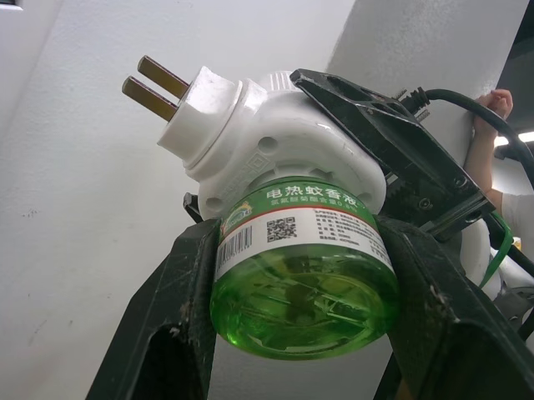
What's the minimum gripper opening that fits around the green bottle located at (304, 274) in millimetres? Roughly is fine. Answer in a sentence.
The estimated width of the green bottle located at (304, 274) is 39mm.
what is distance of the green bottle located at (304, 274) to the camera
Use millimetres. Roughly is fine. Answer in a sentence.
Looking through the camera, the green bottle located at (304, 274) is about 64mm away.
